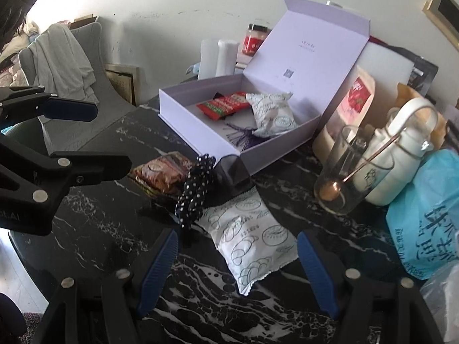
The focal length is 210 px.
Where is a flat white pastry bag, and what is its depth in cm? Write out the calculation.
Location: (250, 240)
Endpoints: (221, 255), (277, 221)
Size in pixels = √((277 − 221)² + (255 − 221)²) = 66 px
Real size ≈ 6.6 cm
Depth = focal length × real size / size in pixels = 210 × 6.6 / 66 = 21.0 cm
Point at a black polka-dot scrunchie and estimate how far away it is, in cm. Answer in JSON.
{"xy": [195, 190], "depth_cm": 21.8}
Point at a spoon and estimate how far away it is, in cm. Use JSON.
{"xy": [331, 191], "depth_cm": 26.8}
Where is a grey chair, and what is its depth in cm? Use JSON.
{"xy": [107, 102], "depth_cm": 80.3}
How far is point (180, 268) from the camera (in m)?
0.20
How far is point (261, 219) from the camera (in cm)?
20.6
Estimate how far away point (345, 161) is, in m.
0.23
